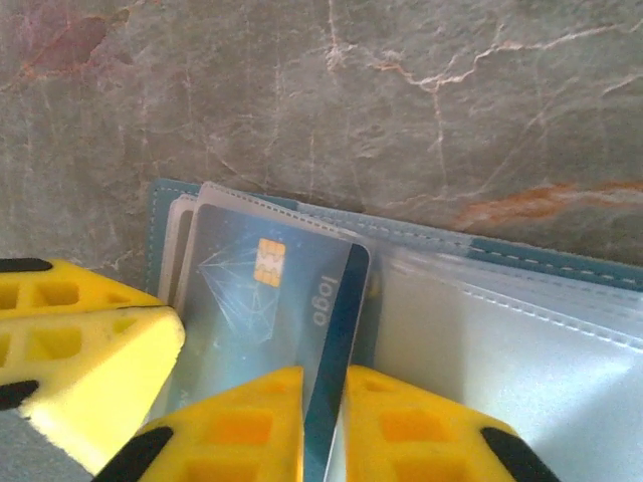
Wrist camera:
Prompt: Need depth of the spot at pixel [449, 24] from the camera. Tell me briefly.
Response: Maybe 8.1 cm.

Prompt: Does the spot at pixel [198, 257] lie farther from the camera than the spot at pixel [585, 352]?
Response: Yes

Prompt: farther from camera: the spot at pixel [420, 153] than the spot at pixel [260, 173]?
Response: No

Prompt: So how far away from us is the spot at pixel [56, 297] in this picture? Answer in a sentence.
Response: It's about 10.5 cm away.

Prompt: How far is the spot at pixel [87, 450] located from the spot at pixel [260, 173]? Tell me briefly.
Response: Just about 7.8 cm.

